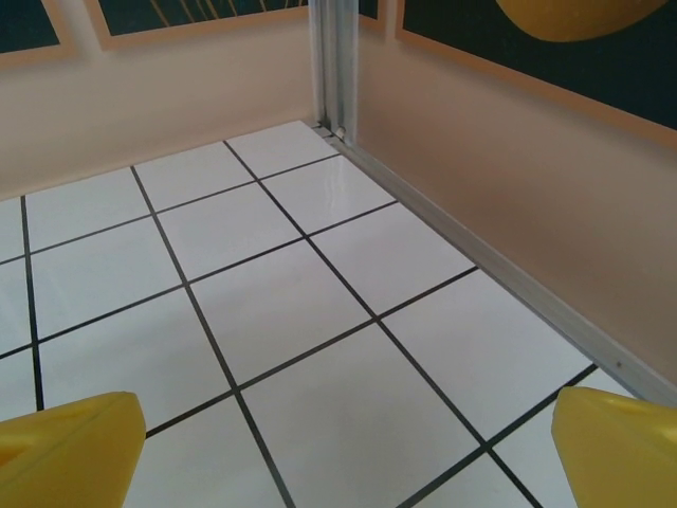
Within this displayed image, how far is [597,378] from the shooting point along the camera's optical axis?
24.5cm

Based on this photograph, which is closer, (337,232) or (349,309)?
(349,309)

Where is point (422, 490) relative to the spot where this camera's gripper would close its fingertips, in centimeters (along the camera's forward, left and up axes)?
(10.9, -3.9, -7.9)

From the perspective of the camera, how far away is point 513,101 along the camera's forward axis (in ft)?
1.064

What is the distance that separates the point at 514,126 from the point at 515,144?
0.014 m

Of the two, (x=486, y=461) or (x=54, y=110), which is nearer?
(x=486, y=461)

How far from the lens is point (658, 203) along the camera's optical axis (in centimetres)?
25.9

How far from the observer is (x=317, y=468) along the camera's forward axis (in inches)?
8.31

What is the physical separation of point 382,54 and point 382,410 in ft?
1.207

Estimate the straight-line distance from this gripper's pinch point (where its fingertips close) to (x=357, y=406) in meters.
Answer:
0.151

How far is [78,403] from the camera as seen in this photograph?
84 millimetres

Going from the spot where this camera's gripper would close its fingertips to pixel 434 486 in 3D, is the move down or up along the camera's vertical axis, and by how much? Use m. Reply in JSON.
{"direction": "down", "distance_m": 0.078}

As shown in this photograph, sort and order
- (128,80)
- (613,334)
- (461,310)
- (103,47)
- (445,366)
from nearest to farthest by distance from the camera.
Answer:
(445,366) → (461,310) → (613,334) → (103,47) → (128,80)

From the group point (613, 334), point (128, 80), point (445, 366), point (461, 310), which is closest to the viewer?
point (445, 366)

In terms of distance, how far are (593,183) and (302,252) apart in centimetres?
21.7

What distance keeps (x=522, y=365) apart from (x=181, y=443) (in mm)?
200

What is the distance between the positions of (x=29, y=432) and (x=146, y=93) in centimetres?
43.3

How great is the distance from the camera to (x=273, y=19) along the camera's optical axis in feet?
1.487

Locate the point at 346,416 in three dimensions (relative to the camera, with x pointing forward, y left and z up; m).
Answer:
(0.231, -0.005, -0.087)

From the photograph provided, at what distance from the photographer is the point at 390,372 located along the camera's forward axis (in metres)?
0.251

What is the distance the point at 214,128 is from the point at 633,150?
0.407 meters

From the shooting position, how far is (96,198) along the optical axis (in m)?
0.388

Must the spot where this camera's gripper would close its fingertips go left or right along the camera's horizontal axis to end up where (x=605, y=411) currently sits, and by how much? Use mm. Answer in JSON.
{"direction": "right", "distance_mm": 47}

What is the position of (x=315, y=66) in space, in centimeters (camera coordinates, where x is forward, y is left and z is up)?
(50.7, 2.7, 23.4)

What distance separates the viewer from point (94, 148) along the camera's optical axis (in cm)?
42.8

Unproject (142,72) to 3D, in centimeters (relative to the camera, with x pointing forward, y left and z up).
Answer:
(41.6, 19.7, 18.7)

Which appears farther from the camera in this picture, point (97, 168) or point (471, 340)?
point (97, 168)
